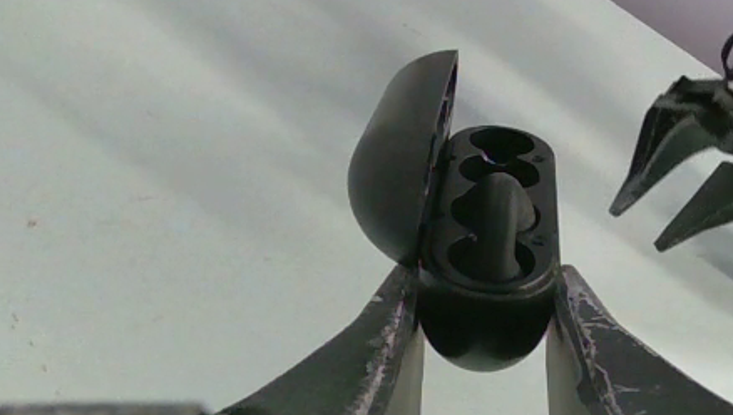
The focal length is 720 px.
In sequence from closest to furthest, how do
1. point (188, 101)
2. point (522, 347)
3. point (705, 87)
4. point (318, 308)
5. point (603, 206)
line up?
point (522, 347), point (705, 87), point (318, 308), point (188, 101), point (603, 206)

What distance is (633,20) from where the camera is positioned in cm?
75.9

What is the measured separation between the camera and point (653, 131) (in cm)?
43.4

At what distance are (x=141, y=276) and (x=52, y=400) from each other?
3.09 inches

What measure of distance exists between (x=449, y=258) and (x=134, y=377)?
0.315m

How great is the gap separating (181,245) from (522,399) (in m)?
0.228

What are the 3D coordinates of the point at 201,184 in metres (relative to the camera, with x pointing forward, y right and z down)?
(0.479, -0.100, -0.015)

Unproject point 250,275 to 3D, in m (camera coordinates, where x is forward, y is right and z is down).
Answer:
(0.450, -0.066, 0.040)

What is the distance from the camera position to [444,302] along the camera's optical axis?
120 mm

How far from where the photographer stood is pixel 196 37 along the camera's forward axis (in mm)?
554

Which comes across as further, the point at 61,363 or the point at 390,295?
the point at 61,363

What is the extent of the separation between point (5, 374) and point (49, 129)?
0.513ft

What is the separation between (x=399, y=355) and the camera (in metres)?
0.100

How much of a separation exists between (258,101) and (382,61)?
0.390 ft

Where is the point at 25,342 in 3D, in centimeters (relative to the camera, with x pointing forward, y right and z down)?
(39.6, -16.6, 6.7)

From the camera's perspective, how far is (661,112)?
1.405 feet

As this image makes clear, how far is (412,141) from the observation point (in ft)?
0.414

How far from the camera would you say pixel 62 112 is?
48.4 centimetres

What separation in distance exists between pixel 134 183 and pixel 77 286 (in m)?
0.076

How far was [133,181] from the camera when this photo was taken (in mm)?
468

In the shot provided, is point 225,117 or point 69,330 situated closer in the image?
point 69,330

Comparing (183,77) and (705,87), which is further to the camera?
(183,77)

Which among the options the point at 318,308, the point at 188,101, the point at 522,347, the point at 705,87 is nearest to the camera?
the point at 522,347
